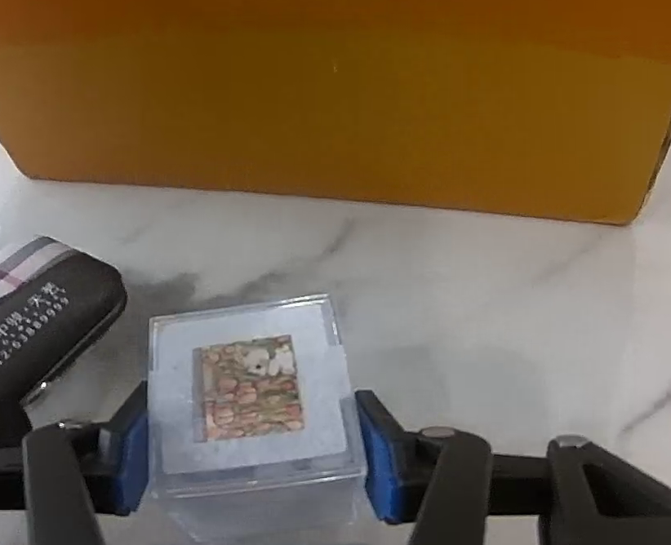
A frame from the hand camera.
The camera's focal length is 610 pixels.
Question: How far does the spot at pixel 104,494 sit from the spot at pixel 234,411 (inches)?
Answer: My estimate is 1.3 in.

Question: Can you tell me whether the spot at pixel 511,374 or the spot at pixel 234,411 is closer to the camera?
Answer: The spot at pixel 234,411 is closer.

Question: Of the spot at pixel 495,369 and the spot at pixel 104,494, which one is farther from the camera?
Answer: The farther one is the spot at pixel 495,369.

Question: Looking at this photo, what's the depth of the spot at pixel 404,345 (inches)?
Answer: Roughly 8.2 in.

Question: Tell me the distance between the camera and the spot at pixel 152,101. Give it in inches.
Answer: Roughly 8.9 in from the viewpoint.

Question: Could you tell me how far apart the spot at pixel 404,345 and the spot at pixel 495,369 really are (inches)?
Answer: They're about 1.3 in apart.

